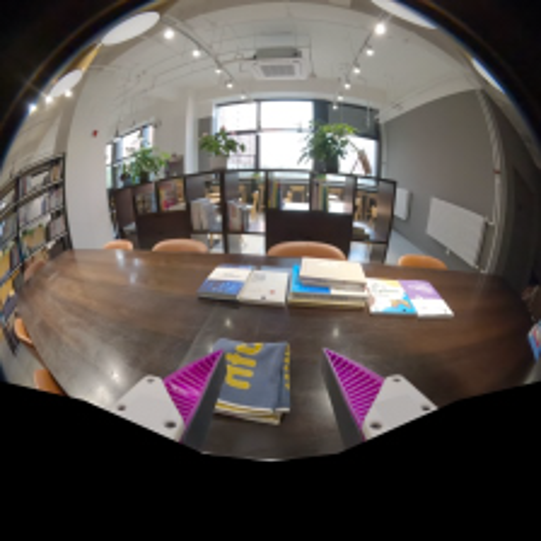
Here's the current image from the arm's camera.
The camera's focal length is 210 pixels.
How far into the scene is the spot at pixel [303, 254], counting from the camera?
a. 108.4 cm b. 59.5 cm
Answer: a.
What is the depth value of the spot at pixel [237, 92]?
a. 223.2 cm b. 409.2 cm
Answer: b.
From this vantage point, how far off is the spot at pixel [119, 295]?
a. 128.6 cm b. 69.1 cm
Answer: b.
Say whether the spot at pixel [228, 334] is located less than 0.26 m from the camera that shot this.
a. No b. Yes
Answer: a.
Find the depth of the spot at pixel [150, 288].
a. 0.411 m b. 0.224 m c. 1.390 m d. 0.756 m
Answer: d.
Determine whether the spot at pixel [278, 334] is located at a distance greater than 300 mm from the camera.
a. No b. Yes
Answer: b.
